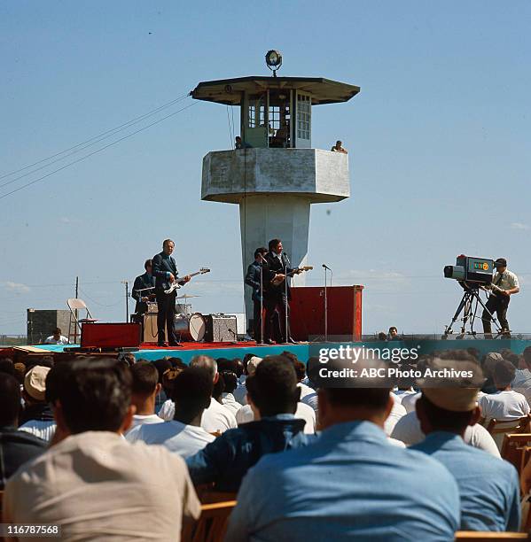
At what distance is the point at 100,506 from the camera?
8.55 ft

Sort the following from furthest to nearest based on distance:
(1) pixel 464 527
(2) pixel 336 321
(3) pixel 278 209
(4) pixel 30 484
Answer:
(3) pixel 278 209 → (2) pixel 336 321 → (1) pixel 464 527 → (4) pixel 30 484

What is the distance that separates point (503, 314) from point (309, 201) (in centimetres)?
1254

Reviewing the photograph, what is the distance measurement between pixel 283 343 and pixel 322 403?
617 inches

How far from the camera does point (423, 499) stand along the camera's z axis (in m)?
2.59

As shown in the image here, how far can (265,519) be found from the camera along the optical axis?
2613 millimetres

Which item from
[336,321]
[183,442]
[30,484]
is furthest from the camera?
[336,321]

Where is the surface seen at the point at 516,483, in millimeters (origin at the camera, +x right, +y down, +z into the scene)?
(774, 658, 3234)

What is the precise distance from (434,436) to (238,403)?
467 cm

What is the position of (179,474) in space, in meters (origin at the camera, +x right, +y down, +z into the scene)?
(-0.23, 0.54, 2.77)

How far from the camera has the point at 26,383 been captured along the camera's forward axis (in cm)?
533

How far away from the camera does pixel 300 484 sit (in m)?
2.59

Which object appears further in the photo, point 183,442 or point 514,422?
point 514,422

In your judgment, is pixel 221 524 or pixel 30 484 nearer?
pixel 30 484

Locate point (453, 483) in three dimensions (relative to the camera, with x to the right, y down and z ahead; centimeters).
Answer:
(48, 54, 268)

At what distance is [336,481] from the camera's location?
258 centimetres

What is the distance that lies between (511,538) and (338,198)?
27524mm

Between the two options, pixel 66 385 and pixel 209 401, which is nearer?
pixel 66 385

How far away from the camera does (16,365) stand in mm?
8430

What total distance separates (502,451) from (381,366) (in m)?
2.19

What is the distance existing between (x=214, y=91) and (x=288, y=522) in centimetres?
2744

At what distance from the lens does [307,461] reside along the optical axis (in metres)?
2.63

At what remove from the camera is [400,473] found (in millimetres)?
2598
